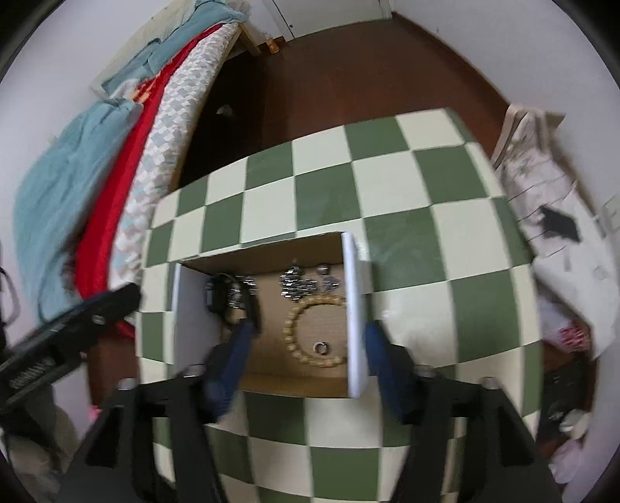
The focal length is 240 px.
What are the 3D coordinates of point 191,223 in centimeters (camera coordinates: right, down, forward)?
(-18.3, -6.3, 33.8)

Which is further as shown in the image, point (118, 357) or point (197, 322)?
point (118, 357)

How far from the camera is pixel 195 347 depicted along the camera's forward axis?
0.22 meters

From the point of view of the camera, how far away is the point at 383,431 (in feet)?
0.58

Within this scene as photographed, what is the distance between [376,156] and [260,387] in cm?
27.0

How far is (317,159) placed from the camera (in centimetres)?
28.4

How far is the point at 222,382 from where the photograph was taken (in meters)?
0.07

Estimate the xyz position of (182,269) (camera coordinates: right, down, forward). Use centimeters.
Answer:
(-13.1, 0.6, 22.6)

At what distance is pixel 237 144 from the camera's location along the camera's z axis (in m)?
1.02

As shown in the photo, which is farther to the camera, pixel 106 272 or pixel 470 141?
pixel 106 272

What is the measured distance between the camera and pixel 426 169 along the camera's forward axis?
231mm

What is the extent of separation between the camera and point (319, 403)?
20.7cm

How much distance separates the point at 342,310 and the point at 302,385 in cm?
8.1

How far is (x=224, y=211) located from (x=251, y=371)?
0.703 ft

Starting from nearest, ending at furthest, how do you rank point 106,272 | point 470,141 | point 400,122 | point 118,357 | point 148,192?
point 470,141
point 400,122
point 106,272
point 148,192
point 118,357

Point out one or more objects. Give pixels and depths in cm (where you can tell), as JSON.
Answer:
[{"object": "box", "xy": [356, 308], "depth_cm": 15.3}, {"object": "ring", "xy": [321, 348]}]

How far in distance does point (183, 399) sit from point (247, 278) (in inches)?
8.55

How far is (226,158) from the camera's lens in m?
1.02
